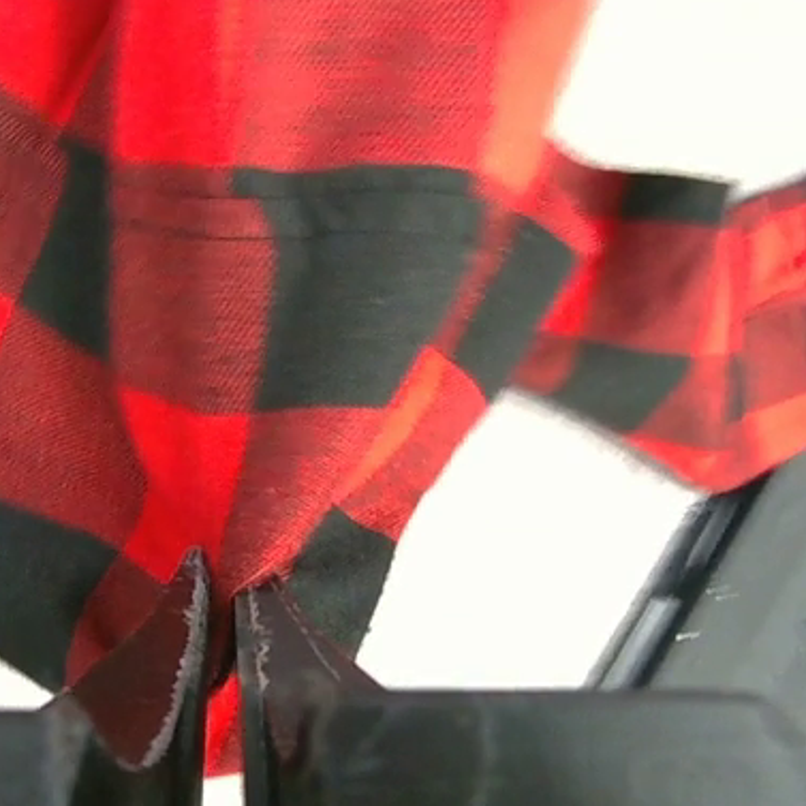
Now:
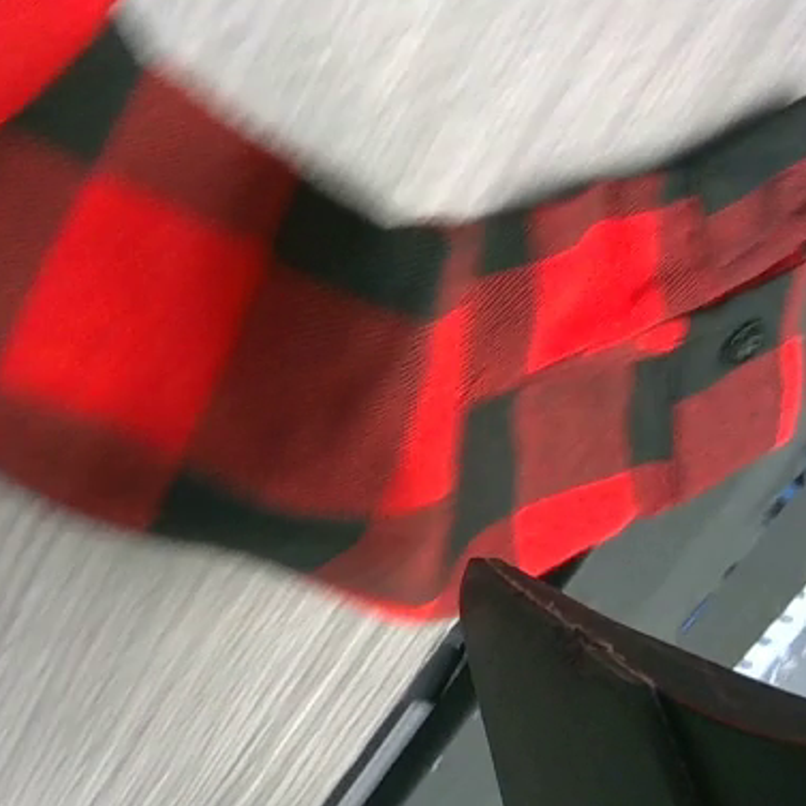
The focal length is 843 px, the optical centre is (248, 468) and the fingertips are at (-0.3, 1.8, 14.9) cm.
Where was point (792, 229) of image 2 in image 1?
out of view
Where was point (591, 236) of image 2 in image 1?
[767, 223]
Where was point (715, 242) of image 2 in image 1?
out of view
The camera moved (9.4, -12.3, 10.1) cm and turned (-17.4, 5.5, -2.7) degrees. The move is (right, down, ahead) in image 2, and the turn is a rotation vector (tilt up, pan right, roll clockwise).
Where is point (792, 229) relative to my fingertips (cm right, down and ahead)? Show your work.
In image 1: out of view, so can't triangulate
Depth by eye ≈ 19.4 cm
Right of the camera ≈ 12.7 cm
Down from the camera ≈ -5.6 cm
From the fingertips = (right, down, depth) − fingertips = (12.7, -5.6, 19.4) − (-0.3, 1.8, 14.9) = (13.0, -7.4, 4.5) cm
Between the fingers? no
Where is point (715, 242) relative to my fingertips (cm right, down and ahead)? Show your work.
In image 1: out of view, so can't triangulate
Depth by eye ≈ 19.0 cm
Right of the camera ≈ 10.7 cm
Down from the camera ≈ -5.2 cm
From the fingertips = (right, down, depth) − fingertips = (10.7, -5.2, 19.0) − (-0.3, 1.8, 14.9) = (11.0, -7.0, 4.1) cm
Between the fingers? no
